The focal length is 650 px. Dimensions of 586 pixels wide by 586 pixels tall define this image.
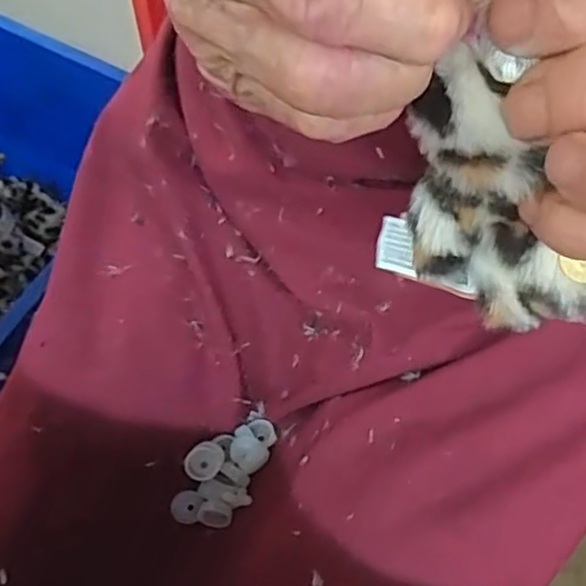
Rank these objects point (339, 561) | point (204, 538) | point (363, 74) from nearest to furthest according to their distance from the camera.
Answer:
point (363, 74) < point (339, 561) < point (204, 538)

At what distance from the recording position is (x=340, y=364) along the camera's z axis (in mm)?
300

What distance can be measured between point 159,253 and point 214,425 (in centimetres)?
9.0

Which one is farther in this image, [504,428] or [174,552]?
[174,552]

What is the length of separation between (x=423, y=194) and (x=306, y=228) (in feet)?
0.37

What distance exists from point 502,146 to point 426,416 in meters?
0.15

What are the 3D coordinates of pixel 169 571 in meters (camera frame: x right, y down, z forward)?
(-0.059, 0.137, 0.322)

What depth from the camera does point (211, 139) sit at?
323 mm

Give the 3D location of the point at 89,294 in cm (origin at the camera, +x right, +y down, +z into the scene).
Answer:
(-9.6, 0.2, 33.8)

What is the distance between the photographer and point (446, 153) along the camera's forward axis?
164 mm

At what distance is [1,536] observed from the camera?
0.30 meters

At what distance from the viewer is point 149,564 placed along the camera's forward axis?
0.32 metres

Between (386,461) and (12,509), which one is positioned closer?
(386,461)

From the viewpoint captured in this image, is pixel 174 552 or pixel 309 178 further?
pixel 174 552

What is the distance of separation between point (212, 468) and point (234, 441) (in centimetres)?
1.7

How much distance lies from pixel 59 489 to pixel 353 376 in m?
0.14

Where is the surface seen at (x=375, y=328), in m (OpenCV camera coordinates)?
(0.037, 0.016, 0.286)

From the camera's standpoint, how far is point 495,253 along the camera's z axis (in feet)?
0.58

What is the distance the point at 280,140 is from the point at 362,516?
16.3 cm

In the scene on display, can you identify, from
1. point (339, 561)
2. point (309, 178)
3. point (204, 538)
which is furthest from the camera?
point (204, 538)

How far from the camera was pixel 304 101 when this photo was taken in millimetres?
145

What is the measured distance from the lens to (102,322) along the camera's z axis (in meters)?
0.33

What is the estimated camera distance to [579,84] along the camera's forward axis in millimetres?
128
